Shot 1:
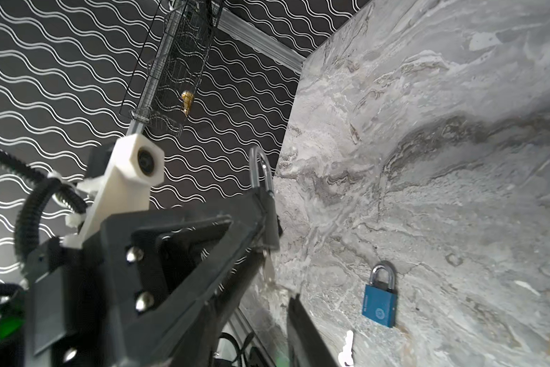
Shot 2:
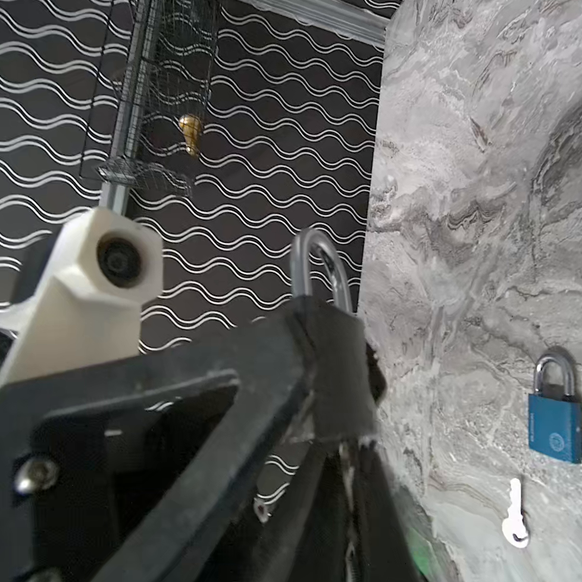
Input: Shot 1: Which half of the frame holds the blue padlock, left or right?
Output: Right.
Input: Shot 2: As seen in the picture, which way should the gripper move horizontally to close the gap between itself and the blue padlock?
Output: Right.
